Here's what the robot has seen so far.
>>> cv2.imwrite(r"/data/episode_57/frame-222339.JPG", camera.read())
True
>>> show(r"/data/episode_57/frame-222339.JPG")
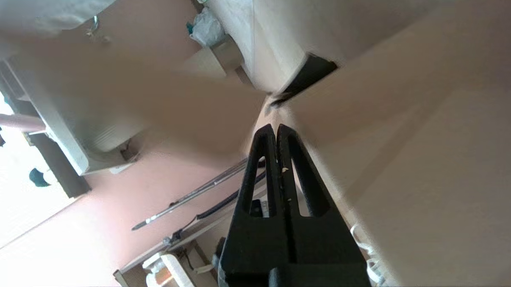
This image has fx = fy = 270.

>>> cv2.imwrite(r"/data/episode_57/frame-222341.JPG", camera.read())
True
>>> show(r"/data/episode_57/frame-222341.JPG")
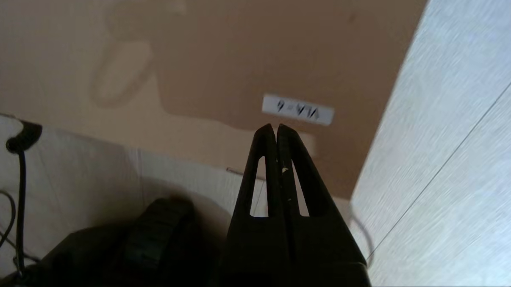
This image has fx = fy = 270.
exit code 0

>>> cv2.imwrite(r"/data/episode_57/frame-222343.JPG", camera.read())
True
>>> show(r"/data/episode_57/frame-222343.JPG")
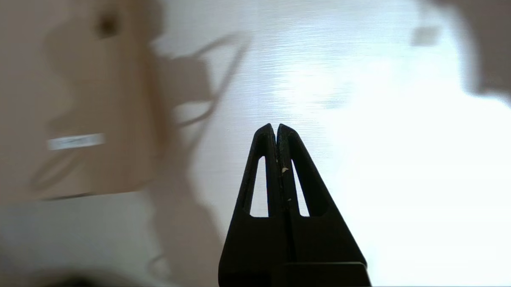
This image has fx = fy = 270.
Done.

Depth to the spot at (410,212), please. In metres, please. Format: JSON {"result_m": 0.48}
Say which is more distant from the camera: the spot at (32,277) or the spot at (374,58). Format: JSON {"result": "spot at (32,277)"}
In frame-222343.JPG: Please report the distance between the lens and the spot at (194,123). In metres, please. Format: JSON {"result_m": 0.40}
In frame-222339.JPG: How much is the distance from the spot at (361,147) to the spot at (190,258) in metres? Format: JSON {"result_m": 1.36}
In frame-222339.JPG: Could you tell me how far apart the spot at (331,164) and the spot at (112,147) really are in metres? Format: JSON {"result_m": 1.36}
